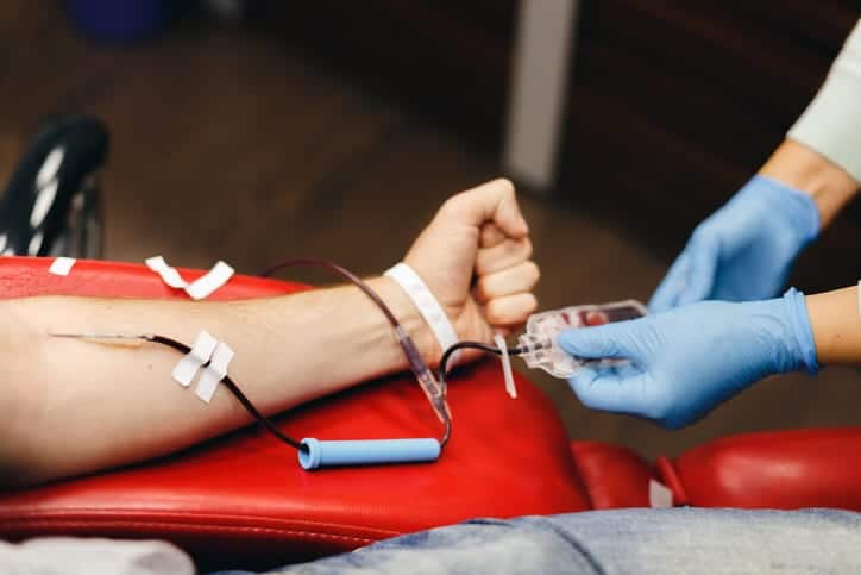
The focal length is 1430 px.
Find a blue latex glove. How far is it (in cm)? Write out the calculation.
Location: (690, 356)
Endpoints: (569, 382), (811, 332)
Apparent span = sqrt((811 - 569)^2 + (382 - 332)^2) = 247 px
Actual span: about 14.5 cm
Depth = focal length * actual span / apparent span = 1430 * 14.5 / 247 = 83.9 cm
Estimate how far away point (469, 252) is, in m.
0.867
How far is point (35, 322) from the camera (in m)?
0.756
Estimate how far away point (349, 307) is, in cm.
84.7
